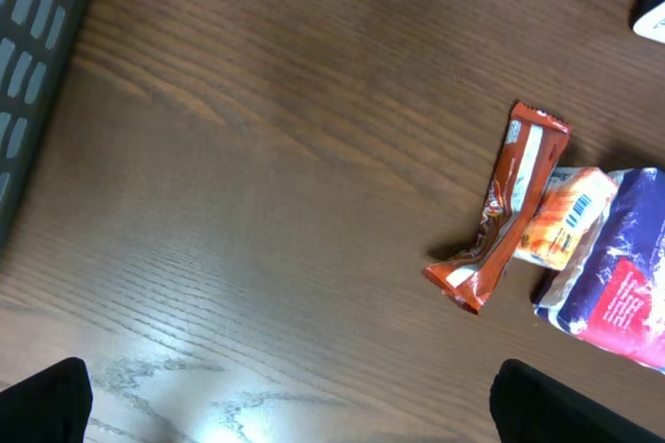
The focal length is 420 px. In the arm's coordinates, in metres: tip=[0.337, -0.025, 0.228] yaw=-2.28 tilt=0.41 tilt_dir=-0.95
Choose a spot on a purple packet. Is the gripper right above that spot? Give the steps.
Purple packet: pixel (618, 299)
Going straight down, the gripper lands at: (257, 257)
Offset right in the image ≈ 0.256 m
Offset up in the image ≈ -0.022 m
Image right, in the arm's axes = (cos(yaw), sin(yaw)) = (cos(-2.28), sin(-2.28)) = (-0.651, -0.759)
Image up, in the arm's axes = (-sin(yaw), cos(yaw)) = (0.759, -0.651)
Move = offset right × image right + offset up × image up = 0.256 × (-0.651, -0.759) + (-0.022) × (0.759, -0.651) = (-0.183, -0.180) m
Goal = tip + move = (0.337, -0.025) + (-0.183, -0.180) = (0.154, -0.205) m
Length of the move = √((-0.183)² + (-0.180)²) = 0.257 m
Lined up (within 0.02 m)? 0.257 ≥ 0.02, so no
